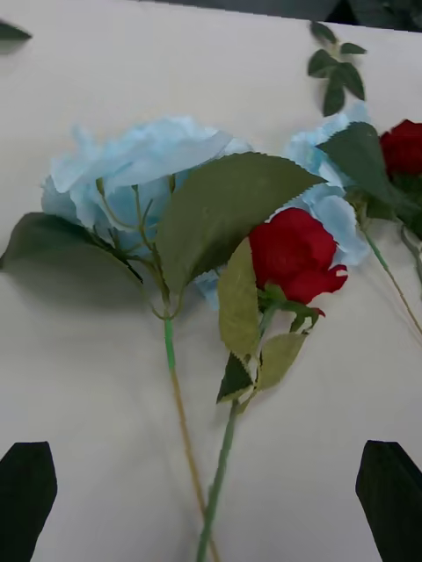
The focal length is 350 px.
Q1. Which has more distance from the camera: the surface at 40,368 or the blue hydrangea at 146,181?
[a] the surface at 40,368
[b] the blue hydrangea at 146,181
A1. a

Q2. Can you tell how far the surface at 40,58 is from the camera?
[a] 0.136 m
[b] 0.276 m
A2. b

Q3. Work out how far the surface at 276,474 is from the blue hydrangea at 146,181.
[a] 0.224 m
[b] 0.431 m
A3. a

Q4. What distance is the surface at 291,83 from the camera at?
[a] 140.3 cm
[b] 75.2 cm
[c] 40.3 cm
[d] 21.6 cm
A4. c

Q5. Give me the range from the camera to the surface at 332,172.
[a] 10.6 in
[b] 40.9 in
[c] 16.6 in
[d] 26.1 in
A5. a

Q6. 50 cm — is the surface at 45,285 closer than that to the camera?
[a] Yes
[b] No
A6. a

